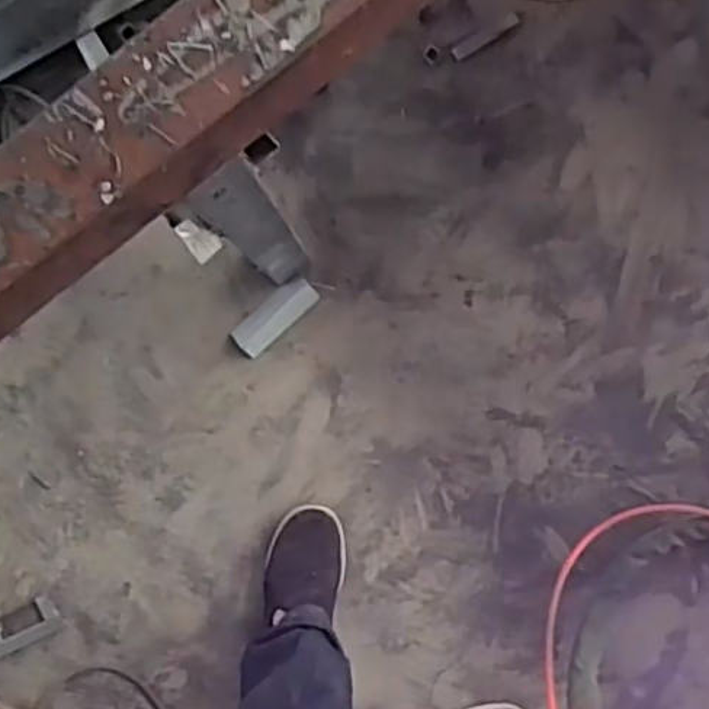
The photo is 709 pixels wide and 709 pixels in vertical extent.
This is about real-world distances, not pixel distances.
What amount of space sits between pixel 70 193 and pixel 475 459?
75.1cm

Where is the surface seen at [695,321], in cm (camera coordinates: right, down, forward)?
(46.3, -4.3, 117.4)

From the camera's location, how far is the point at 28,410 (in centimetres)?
121.6

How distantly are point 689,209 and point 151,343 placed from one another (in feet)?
2.50

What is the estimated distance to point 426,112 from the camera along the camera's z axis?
119.4 cm

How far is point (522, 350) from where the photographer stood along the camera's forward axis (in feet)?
3.88

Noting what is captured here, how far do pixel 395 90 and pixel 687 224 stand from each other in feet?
1.43

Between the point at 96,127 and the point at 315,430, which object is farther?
the point at 315,430

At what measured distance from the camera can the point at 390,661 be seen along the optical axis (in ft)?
3.85

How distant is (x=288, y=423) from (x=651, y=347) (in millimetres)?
513

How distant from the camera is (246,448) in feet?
3.94

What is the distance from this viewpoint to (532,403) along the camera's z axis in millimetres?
1182

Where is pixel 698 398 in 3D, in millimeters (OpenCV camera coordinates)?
(468, 61, 1169)

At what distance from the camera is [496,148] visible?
1188 millimetres

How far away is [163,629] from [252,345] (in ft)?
1.41

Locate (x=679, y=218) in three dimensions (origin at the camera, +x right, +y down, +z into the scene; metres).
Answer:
(0.438, -0.182, 1.173)

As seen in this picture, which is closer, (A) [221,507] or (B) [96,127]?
(B) [96,127]

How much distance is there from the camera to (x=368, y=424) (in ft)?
3.94

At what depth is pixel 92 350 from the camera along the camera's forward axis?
121.6 centimetres

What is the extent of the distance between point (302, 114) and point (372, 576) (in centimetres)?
65.0
